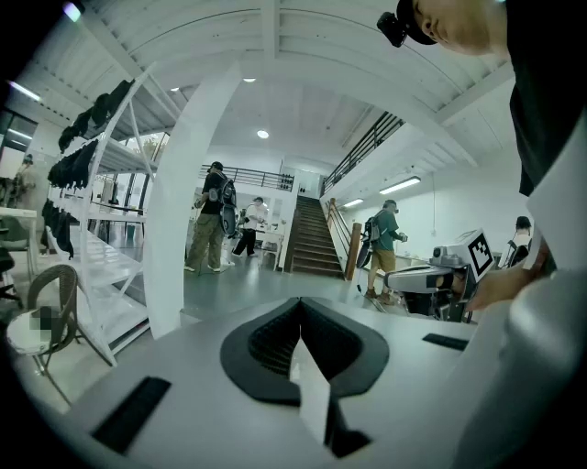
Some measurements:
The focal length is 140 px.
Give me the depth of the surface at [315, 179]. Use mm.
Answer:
In camera coordinates, the surface at [315, 179] has a depth of 6303 millimeters.
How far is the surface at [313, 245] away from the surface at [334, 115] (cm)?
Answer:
The Euclidean distance from the surface at [313, 245] to the surface at [334, 115] measures 483.9 centimeters.
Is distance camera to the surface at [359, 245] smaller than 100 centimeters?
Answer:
No
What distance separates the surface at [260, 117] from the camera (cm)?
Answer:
The distance between the lens and the surface at [260, 117] is 441.5 centimeters.
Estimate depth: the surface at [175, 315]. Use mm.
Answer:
Seen from the camera, the surface at [175, 315] lies at a depth of 833 millimeters.
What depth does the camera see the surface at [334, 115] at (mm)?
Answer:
Along the camera's viewing axis, the surface at [334, 115] is 4128 millimeters out.
